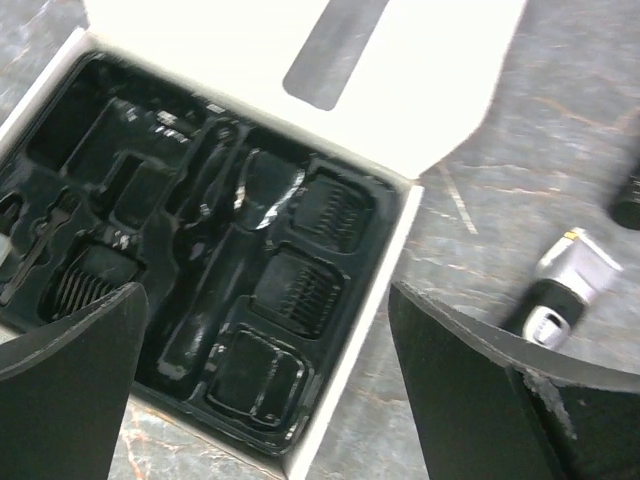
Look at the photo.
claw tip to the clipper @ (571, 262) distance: 11 inches
